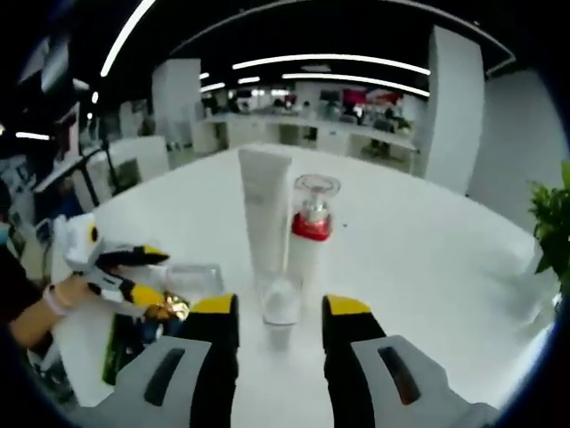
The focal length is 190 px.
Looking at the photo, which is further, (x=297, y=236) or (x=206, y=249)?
(x=206, y=249)

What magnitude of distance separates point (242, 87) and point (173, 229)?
180.45 inches

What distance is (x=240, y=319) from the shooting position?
8.45 inches

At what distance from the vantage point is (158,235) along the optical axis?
0.346 metres

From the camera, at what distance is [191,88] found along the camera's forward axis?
306.3 cm

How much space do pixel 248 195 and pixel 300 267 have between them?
0.090 meters

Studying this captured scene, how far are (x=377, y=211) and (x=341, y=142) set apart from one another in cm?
190.8

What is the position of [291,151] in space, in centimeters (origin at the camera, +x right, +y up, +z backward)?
(5.0, 34.0, -98.1)

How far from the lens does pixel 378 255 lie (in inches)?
12.67

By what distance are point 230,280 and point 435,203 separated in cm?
71.5

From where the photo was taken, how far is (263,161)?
159 millimetres

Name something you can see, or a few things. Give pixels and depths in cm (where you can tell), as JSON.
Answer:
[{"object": "small white bottle", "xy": [281, 303]}, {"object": "red-collared bottle", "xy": [312, 223], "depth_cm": 16.8}, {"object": "tall tube", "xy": [264, 209], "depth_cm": 18.0}]

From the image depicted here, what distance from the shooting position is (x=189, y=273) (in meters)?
0.236

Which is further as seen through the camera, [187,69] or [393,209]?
[187,69]

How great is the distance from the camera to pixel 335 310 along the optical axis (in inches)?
3.38

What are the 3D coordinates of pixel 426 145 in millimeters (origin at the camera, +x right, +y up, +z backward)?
(1947, 927, -1889)

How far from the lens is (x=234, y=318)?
3.17 inches
